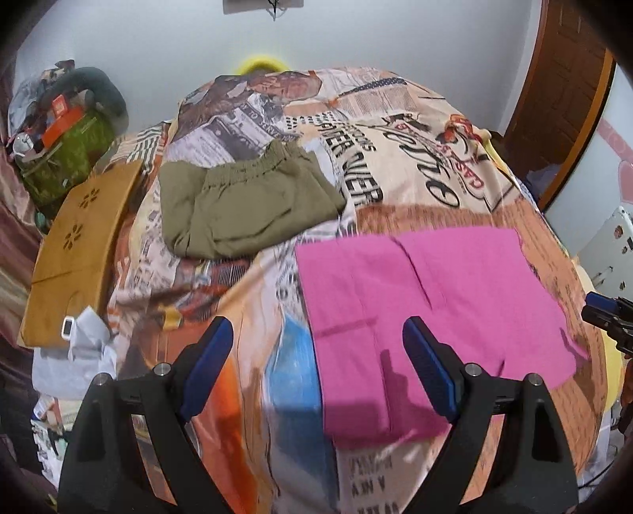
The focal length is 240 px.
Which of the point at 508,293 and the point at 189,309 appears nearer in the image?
the point at 508,293

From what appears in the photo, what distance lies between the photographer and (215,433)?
169 millimetres

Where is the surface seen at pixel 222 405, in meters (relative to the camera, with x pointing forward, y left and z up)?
(0.193, 0.093, -0.149)

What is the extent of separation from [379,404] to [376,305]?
0.079m

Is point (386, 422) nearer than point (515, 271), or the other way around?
point (386, 422)

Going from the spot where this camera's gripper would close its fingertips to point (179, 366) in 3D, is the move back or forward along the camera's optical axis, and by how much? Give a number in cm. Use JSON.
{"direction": "back", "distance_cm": 6.2}

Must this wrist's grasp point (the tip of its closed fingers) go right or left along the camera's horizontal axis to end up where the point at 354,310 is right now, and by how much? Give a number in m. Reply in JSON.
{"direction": "right", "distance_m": 0.029}

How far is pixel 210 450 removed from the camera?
0.506ft

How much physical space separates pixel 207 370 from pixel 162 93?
157.9cm

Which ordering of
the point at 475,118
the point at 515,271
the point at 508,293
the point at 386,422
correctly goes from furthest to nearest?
the point at 475,118
the point at 515,271
the point at 508,293
the point at 386,422

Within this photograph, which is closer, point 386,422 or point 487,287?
point 386,422

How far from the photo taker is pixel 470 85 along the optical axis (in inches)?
50.40

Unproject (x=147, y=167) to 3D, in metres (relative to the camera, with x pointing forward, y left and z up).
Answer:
(0.586, 0.527, 0.271)

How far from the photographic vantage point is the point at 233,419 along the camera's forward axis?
17.9 cm

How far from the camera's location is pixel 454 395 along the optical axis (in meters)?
0.060

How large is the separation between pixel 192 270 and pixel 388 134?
15.52 inches

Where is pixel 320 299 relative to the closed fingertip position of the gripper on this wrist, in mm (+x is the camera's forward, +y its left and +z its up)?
(67, -3, -2)

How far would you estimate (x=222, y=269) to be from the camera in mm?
317

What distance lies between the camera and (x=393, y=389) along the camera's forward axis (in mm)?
135

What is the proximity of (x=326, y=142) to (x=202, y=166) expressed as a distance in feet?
0.816

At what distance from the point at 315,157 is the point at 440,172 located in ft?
0.702

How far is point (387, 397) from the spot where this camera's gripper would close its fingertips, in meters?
0.073

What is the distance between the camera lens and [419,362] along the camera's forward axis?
88 millimetres

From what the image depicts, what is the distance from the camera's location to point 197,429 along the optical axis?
0.168 metres

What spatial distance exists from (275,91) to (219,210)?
0.410m

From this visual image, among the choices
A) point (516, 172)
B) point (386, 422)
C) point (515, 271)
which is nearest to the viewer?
point (386, 422)

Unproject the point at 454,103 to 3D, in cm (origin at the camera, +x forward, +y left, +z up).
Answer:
(143.3, -109.3, 120.2)
